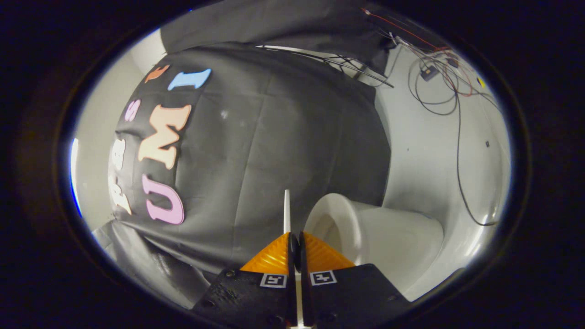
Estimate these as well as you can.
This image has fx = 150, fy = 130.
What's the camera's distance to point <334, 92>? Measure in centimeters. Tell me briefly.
Around 64.0 centimetres.
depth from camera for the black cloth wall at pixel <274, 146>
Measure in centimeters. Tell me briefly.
Maybe 58.6 centimetres.
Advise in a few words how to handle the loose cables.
Gently, without tugging or snagging them.
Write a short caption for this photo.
Gripper facing colourful letters on black cloth
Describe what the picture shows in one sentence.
A fisheye view shows a gripper with orange fingers in front of a black cloth with colourful letters on it, beside a white cylindrical container and some loose cables.
